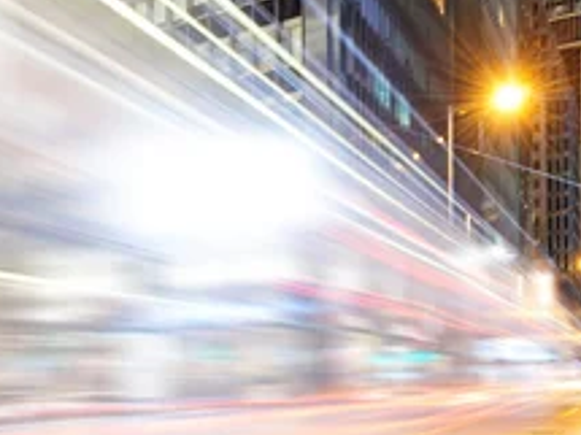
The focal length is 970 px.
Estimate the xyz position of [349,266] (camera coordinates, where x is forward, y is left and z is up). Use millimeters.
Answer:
(21994, -1213, -1048)

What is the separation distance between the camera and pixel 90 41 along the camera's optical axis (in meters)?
12.4

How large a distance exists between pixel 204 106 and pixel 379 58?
144ft

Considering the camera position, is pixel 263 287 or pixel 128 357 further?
pixel 263 287

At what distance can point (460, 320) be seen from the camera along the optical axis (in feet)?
125

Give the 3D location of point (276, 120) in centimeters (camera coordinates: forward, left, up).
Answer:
(1896, 29, 187)

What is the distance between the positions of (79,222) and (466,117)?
74.9 meters

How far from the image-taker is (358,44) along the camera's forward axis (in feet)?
175

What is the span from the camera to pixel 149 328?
12952 mm

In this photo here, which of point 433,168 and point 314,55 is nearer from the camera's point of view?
point 314,55

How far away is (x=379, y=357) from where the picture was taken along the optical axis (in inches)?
981

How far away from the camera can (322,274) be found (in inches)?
782

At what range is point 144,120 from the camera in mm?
13613

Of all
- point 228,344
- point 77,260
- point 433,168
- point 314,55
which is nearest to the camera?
point 77,260

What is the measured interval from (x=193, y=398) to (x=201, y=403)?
283mm

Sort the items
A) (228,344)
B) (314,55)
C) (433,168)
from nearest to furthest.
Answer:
(228,344) < (314,55) < (433,168)

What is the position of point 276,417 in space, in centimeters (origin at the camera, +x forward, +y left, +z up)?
(1663, 27, -332)

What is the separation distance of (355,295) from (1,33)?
13.0m

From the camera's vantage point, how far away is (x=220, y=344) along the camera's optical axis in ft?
49.4

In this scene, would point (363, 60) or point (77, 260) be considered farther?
point (363, 60)

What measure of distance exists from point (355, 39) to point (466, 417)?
26.8 metres

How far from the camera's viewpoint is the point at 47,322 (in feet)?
34.9

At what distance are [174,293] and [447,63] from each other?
66954 millimetres
